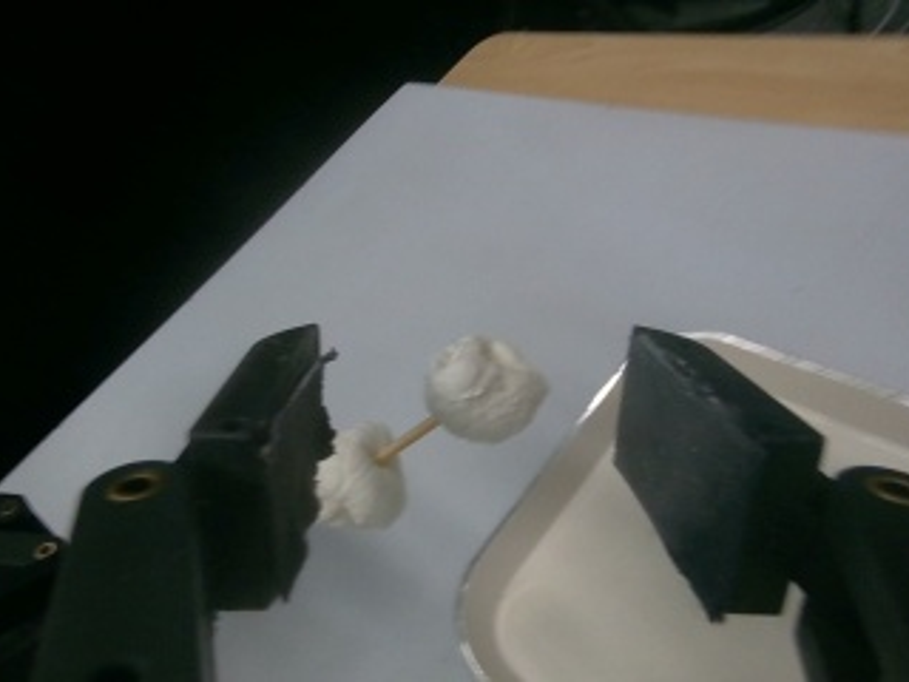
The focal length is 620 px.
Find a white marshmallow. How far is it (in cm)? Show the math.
Pixel: (359, 487)
Opposite edges: (360, 424), (360, 527)
Size in pixels = 527 − 424 = 103 px
Actual size ≈ 2.0 cm
Distance from the camera = focal length × actual size ÷ size in pixels = 620 × 2.0 ÷ 103 = 12.0 cm
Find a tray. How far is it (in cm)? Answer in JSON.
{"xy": [578, 601], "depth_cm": 21.4}
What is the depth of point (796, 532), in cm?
7.0
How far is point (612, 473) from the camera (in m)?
0.236
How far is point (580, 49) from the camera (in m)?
0.462
